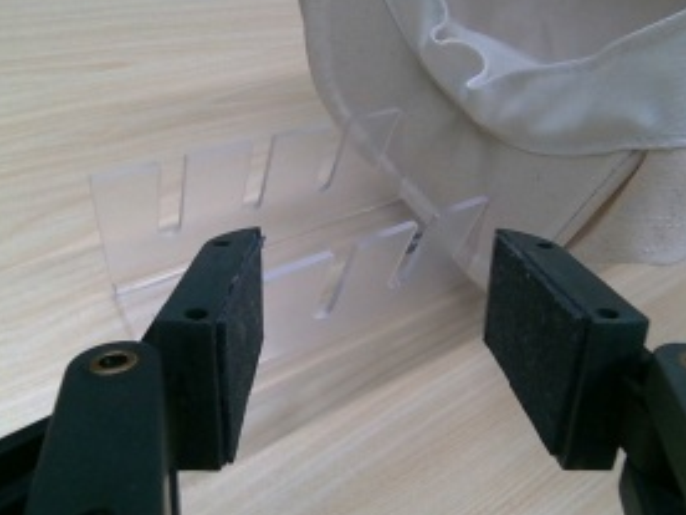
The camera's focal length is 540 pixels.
From this vantage point, how far off is the slotted rack located at (x=274, y=225)?
270 millimetres
Camera-to-spot at pixel (x=466, y=245) range?
236 millimetres
Need depth of the cap located at (x=582, y=88) from the camera.
158 millimetres
What's the camera's distance to the spot at pixel (x=630, y=493)?
72 millimetres
Range to the spot at pixel (x=572, y=354)?
80 millimetres
Check: the spot at pixel (x=70, y=376) nearer than 50 millimetres to camera?
no
